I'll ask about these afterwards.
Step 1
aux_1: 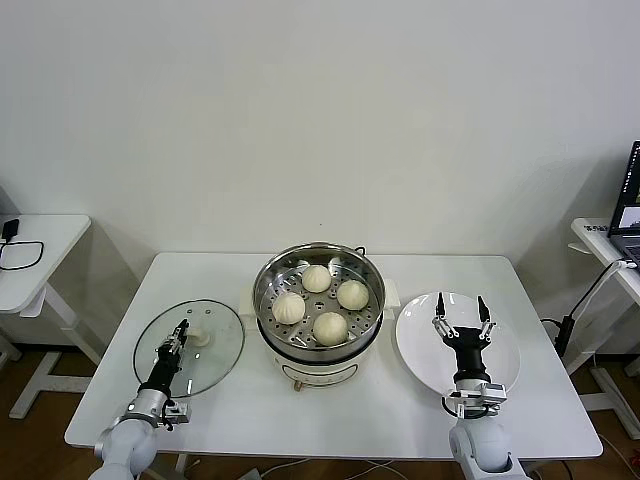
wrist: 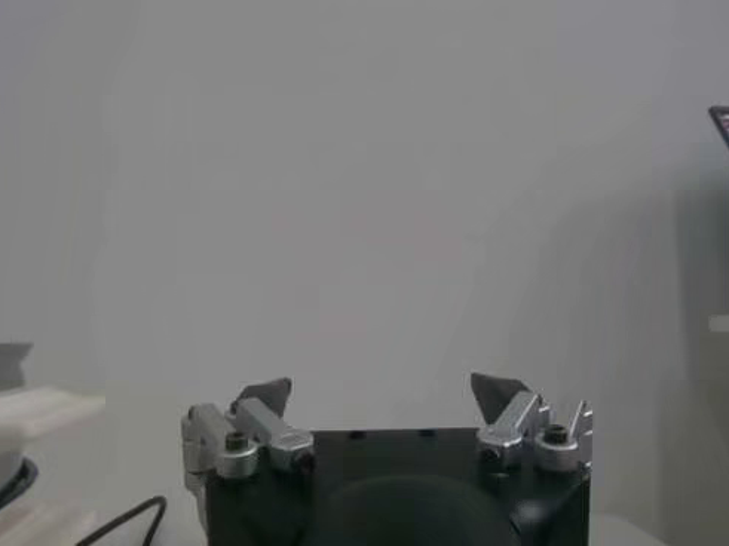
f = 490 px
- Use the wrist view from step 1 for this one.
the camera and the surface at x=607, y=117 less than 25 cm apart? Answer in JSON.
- {"estimate": false}
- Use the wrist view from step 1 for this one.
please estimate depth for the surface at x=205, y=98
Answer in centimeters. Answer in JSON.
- {"estimate_cm": 53.4}
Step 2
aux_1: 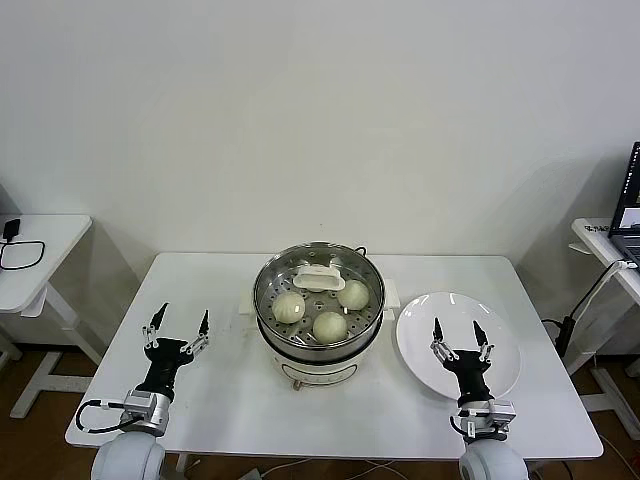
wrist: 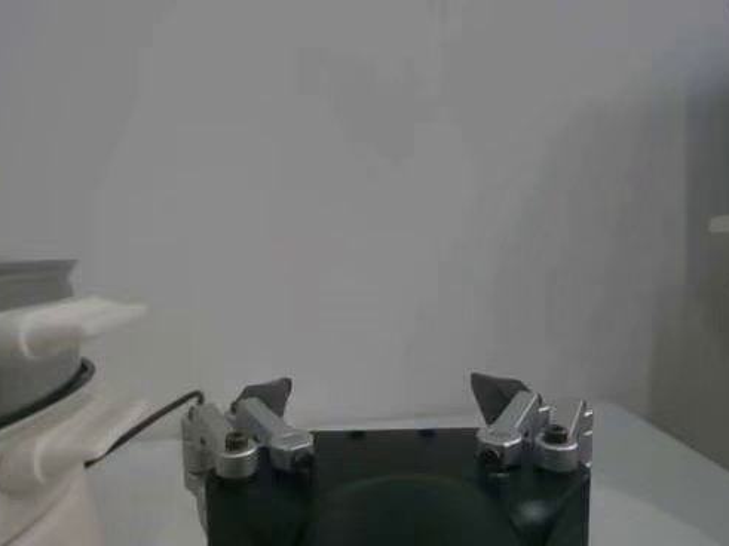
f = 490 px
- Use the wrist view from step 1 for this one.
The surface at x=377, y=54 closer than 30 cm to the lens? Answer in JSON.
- {"estimate": false}
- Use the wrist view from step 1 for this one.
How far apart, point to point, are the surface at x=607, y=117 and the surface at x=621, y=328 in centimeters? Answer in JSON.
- {"estimate_cm": 25.3}
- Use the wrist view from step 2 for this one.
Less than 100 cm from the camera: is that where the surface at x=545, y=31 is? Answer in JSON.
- {"estimate": true}
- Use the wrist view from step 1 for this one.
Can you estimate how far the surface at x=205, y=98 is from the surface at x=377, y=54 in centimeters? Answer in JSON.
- {"estimate_cm": 19.8}
